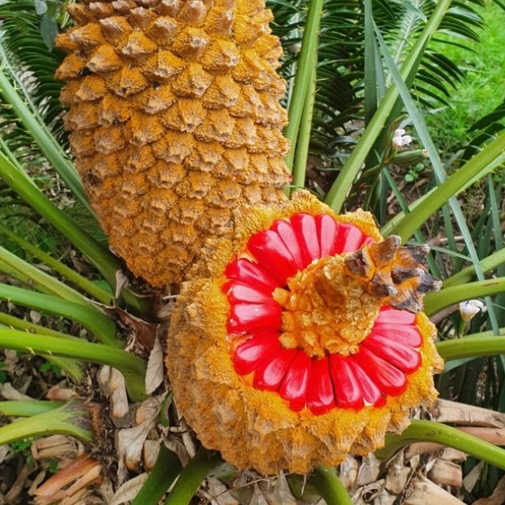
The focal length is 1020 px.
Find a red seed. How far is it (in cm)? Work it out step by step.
Pixel: (296, 382)
Endpoints: (291, 409), (302, 351)
Apparent size = √((302 - 291)² + (409 - 351)²) = 59 px
True size ≈ 4.8 cm
Depth = focal length × true size / apparent size = 1020 × 4.8 / 59 = 83.0 cm
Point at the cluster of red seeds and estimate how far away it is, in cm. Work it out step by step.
Pixel: (294, 363)
Endpoints: (247, 243), (378, 406)
Apparent size = √((378 - 247)² + (406 - 243)²) = 209 px
True size ≈ 17.6 cm
Depth = focal length × true size / apparent size = 1020 × 17.6 / 209 = 85.9 cm
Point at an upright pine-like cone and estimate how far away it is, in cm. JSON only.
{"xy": [170, 97], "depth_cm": 90.4}
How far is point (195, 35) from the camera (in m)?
0.894
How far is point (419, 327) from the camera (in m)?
0.896
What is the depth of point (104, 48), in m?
0.913
